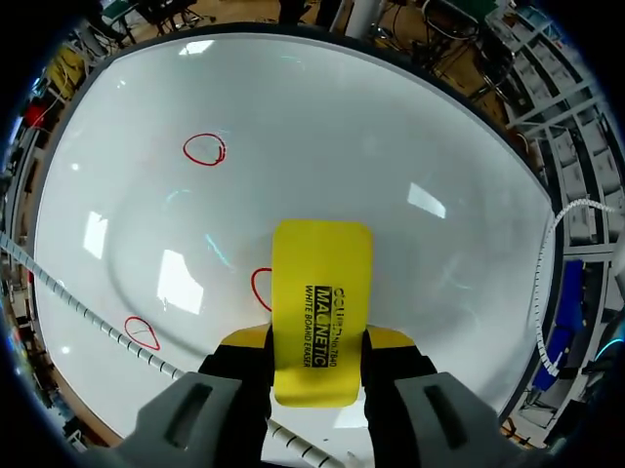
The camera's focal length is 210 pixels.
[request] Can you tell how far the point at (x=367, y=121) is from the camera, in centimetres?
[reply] Approximately 13.8 centimetres
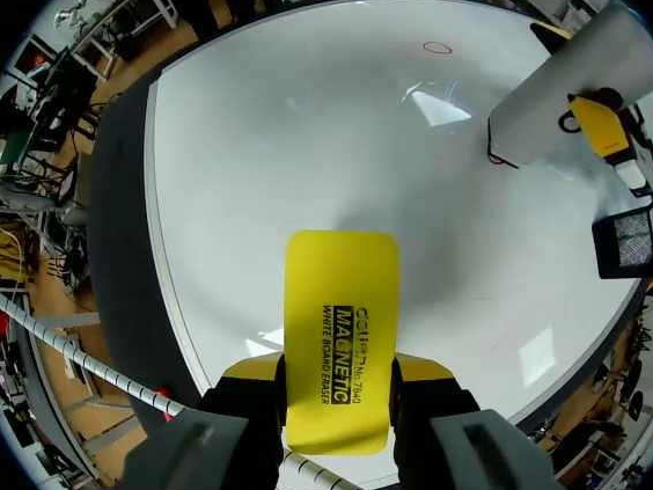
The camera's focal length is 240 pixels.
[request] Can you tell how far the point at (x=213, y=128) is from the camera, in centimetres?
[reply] Approximately 20.7 centimetres
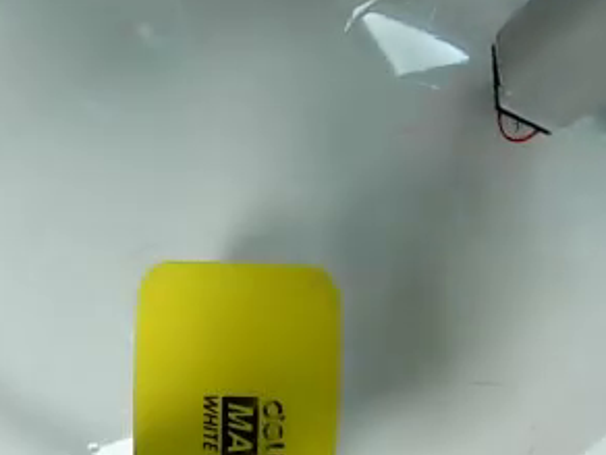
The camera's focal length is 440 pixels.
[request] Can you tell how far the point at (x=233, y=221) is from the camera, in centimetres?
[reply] Approximately 18.6 centimetres
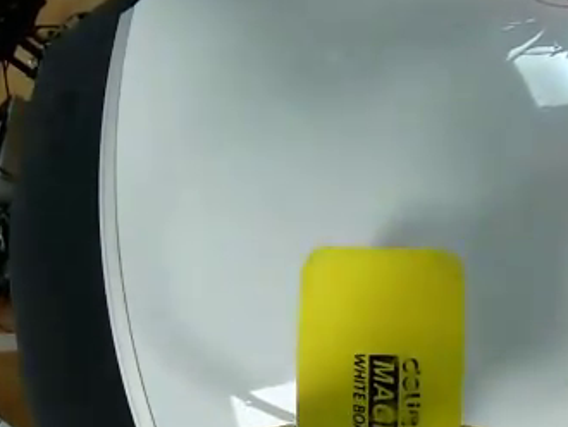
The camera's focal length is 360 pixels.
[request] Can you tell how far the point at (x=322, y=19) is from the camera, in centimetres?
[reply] Approximately 23.5 centimetres
